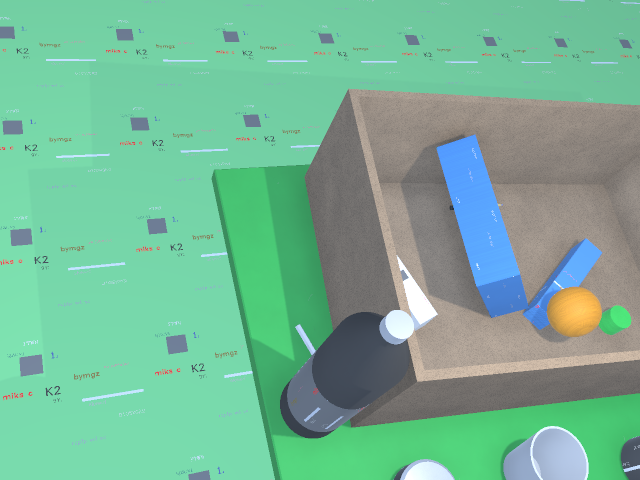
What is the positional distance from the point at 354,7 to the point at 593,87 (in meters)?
1.01

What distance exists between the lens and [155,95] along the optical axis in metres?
2.09

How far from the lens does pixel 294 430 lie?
0.90m

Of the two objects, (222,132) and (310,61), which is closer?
(222,132)

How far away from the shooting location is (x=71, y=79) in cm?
202.6

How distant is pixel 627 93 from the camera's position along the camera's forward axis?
2.76 meters

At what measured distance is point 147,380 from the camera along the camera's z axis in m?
1.69

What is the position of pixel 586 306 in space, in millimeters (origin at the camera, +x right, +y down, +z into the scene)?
(384, 96, 988)

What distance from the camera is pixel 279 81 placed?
2.26 m

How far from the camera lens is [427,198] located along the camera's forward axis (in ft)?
3.77

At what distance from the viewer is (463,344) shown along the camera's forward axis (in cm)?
103.7

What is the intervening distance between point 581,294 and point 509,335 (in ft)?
0.43

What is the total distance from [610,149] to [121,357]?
120.2 centimetres

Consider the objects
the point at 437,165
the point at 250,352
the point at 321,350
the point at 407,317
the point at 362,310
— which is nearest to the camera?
the point at 407,317

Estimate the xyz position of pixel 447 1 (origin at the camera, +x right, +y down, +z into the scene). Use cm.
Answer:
(50.2, -93.9, 269.9)

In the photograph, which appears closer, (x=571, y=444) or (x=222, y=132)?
(x=571, y=444)

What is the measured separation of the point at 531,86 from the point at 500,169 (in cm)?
159.7

